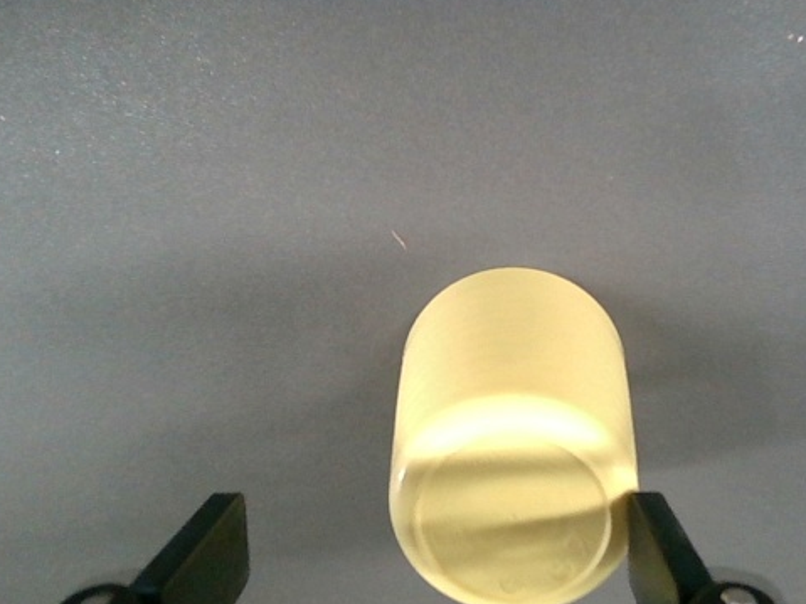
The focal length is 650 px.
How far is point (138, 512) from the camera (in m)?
0.24
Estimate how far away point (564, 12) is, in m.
0.19
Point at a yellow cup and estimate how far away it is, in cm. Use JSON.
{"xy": [514, 448], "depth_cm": 13.8}
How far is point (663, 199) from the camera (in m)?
0.21
